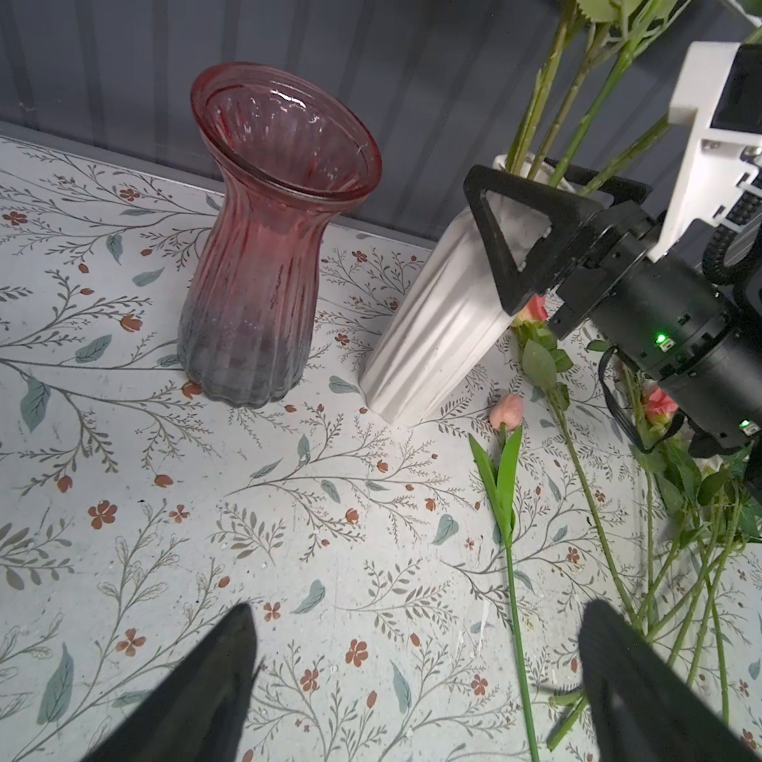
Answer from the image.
**Question:** In the camera image, which side of the hand is the stem at (517, 636) on: right or left?
**Answer:** Right

**Question:** Will moving the gripper forward by 100 millimetres overshoot the white vase at (449, 321) at the fingertips?
**Answer:** No

**Question:** In which horizontal direction in the image must the white vase at (449, 321) be moved to line up with the gripper?
**Answer:** Left

**Question:** Picture the gripper moving 100 millimetres forward the way it points: would its fingertips end up past the stem at (517, 636)?
**Answer:** No

**Question:** To bring the white vase at (449, 321) over to the stem at (517, 636), does the robot need to move it down or up in the image?
**Answer:** Down

